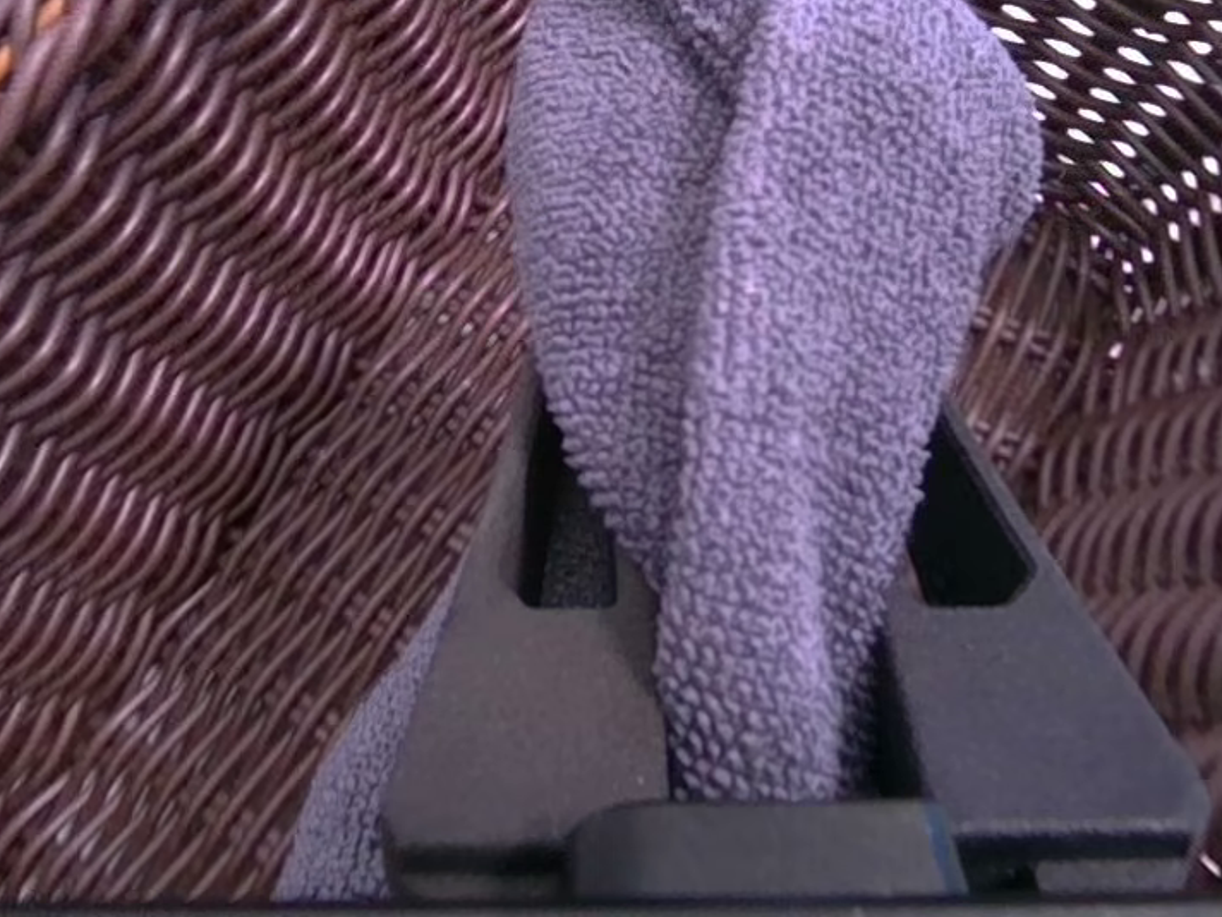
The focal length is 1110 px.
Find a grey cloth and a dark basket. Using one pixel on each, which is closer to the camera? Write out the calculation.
Grey cloth: pixel (774, 133), depth ≈ 8.3 cm
Dark basket: pixel (4, 485), depth ≈ 16.2 cm
Depths: 8.3 < 16.2
Closer: grey cloth
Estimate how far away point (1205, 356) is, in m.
0.184
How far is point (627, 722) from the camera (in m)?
0.074
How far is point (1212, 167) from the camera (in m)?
0.198
